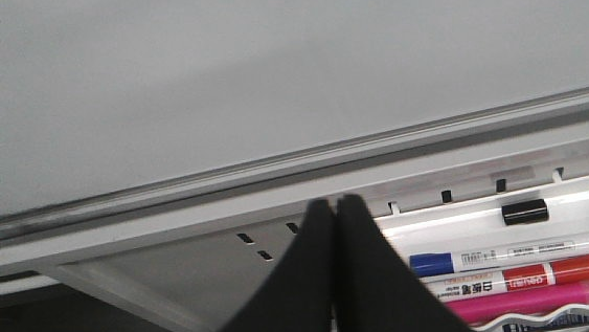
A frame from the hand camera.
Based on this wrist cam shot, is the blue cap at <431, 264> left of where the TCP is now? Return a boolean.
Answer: False
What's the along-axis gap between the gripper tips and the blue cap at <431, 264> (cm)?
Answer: About 21.2 cm.
